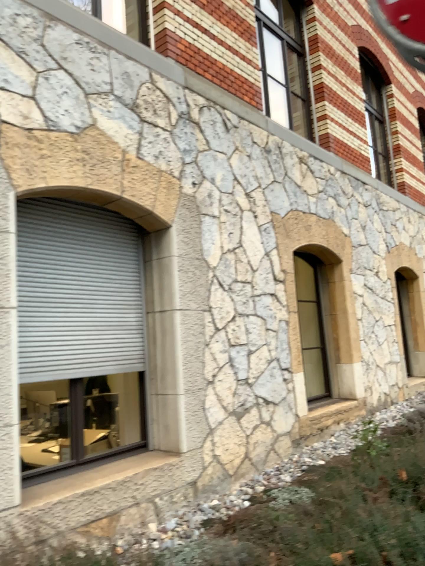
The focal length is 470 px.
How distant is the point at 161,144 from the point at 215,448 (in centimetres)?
257

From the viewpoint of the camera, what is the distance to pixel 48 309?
130 inches

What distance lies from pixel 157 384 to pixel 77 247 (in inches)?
50.5

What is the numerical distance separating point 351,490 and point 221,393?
1405 mm

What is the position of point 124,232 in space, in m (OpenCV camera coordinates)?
(-0.74, -0.38, 3.98)

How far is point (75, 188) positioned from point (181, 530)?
2318 millimetres

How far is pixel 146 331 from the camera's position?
13.1 feet

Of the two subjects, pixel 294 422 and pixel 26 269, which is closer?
pixel 26 269

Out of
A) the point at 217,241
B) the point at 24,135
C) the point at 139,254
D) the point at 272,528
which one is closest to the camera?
the point at 272,528

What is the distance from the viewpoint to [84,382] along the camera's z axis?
3.53 metres

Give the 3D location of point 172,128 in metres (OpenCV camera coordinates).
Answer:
(-0.34, -1.28, 4.09)

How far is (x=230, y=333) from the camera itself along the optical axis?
432 cm

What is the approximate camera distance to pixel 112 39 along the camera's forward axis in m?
3.63

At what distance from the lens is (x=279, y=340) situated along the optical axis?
192 inches

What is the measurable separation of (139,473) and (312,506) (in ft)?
3.85

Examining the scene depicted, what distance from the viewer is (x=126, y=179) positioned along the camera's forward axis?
3.59 metres

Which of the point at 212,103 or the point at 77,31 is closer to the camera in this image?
the point at 77,31

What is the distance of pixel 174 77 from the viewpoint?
164 inches

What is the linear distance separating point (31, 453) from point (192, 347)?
1.39 meters

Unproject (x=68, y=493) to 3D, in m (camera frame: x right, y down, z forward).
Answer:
(-0.86, 1.30, 2.85)

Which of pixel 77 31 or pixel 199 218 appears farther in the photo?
pixel 199 218

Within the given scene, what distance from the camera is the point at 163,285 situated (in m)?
3.95

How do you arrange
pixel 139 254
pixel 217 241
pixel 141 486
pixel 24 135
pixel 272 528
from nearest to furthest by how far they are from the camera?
pixel 272 528 → pixel 24 135 → pixel 141 486 → pixel 139 254 → pixel 217 241
